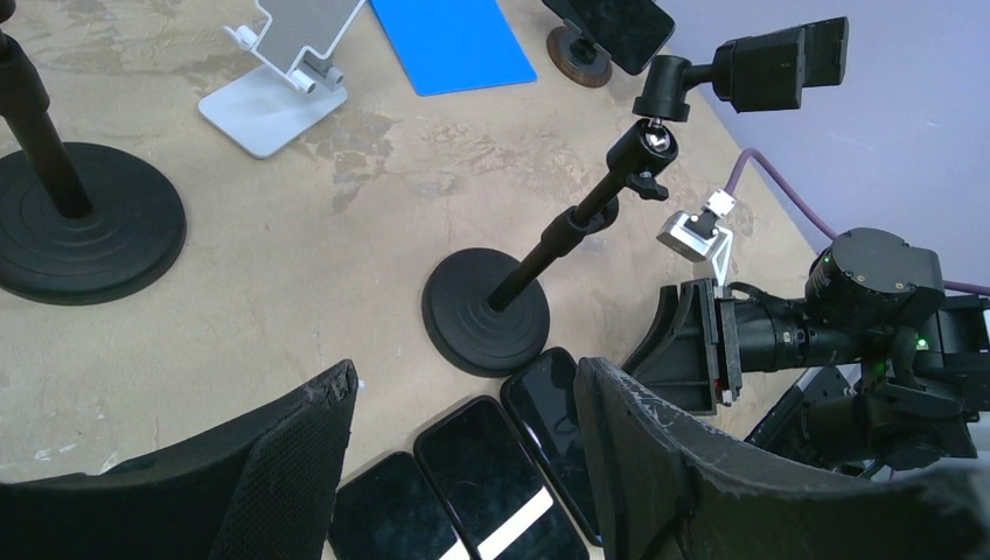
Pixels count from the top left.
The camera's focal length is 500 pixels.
<question>Which direction in the image, down or up, should the phone stand at (266, 107) be moved toward the black phone at (390, 524)?</question>
<answer>Down.</answer>
<question>Assuming the camera doesn't move, which way should the phone stand at (266, 107) be pushed sideways so it sits in the horizontal centre of the image?</question>
<answer>Right.</answer>
<question>Looking at this image, if the gripper moves 10 mm forward, will the fingertips travel beyond the black phone at (390, 524)? Write 1 for yes and 0 for no.</question>
<answer>0</answer>
<question>jaws left of the black phone at (390, 524)? Write 1 for yes and 0 for no.</question>
<answer>0</answer>
